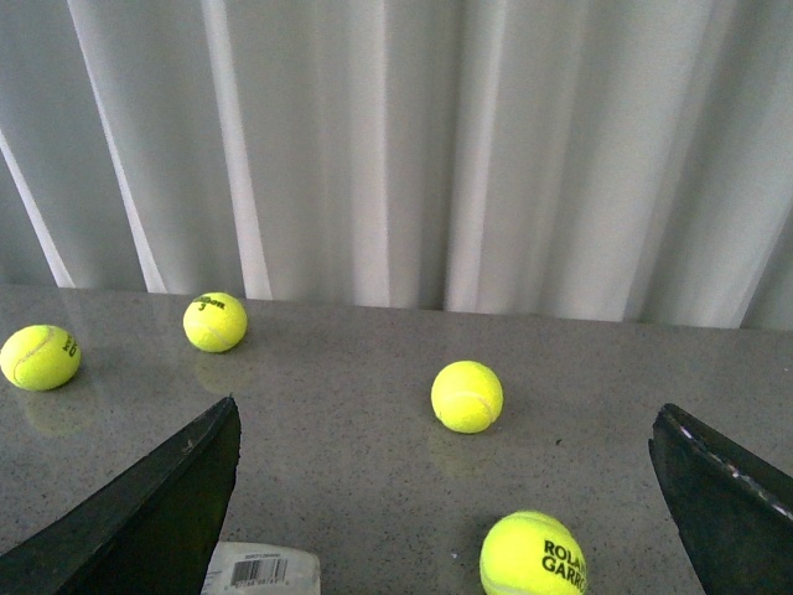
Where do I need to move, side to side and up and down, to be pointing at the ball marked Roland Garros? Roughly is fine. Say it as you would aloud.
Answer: Seventy-four millimetres to the right / two hundred ten millimetres down
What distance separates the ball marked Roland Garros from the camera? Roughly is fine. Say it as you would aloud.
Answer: Two hundred ninety-seven millimetres
